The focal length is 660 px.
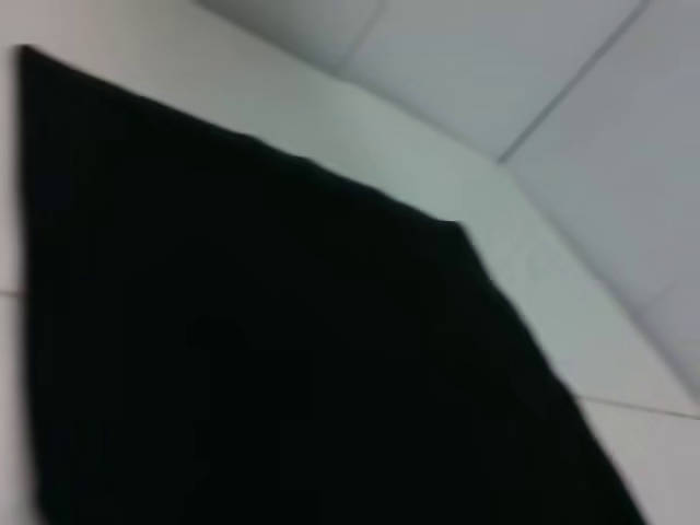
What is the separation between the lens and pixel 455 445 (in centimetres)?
46.4

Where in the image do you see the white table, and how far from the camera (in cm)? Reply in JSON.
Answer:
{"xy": [591, 329], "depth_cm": 84.4}

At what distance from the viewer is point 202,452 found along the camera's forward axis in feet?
1.064

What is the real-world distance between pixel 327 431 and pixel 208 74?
0.432m

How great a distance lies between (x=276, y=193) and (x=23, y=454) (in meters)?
0.334

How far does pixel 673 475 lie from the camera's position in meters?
0.671

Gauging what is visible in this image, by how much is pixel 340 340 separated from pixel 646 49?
90.9 cm

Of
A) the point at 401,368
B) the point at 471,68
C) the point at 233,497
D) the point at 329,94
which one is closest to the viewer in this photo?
the point at 233,497

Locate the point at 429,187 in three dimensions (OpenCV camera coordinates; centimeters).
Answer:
(11.2, -10.2, 86.5)

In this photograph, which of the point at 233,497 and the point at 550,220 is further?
the point at 550,220

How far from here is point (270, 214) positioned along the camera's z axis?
0.537 metres

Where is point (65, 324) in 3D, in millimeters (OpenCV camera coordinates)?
(-138, 29, 333)

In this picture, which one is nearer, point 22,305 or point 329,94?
point 22,305

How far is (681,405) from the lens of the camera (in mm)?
848

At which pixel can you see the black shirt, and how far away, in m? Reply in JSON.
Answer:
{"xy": [273, 361], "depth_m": 0.409}

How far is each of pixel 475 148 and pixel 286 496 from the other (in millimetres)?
971

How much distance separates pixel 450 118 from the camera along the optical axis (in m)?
1.167

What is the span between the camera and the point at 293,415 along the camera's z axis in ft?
1.261

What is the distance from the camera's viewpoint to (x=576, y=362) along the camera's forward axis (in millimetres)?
732
